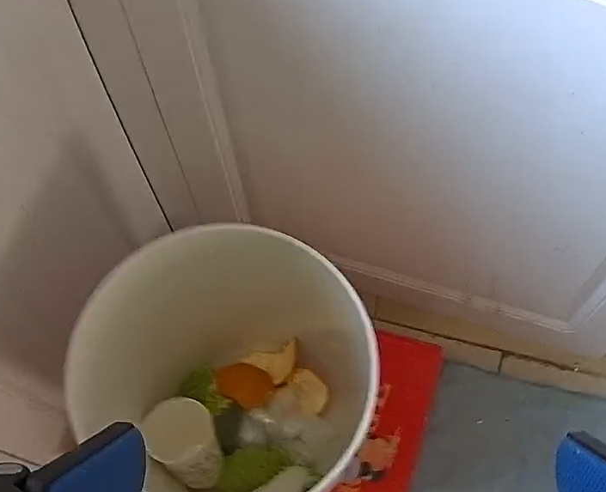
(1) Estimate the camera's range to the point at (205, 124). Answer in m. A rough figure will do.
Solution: 0.64
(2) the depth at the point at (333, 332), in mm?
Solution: 586
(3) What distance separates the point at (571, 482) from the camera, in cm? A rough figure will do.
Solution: 12
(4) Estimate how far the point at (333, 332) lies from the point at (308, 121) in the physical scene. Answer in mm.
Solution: 196
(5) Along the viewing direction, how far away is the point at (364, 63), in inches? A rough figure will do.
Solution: 19
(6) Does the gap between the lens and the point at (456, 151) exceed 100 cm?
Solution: No
